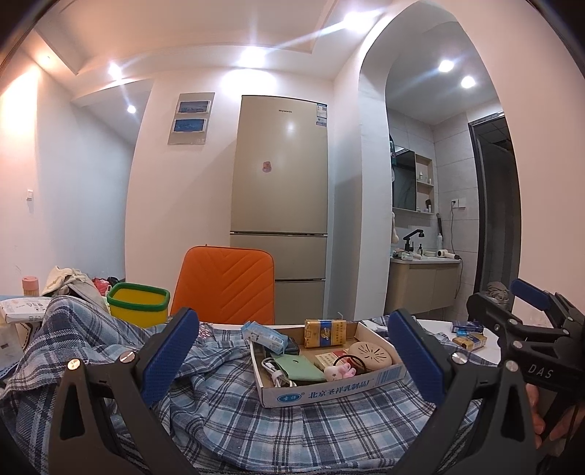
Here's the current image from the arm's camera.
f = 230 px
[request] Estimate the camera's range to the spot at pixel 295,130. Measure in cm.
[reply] 115.2 centimetres.
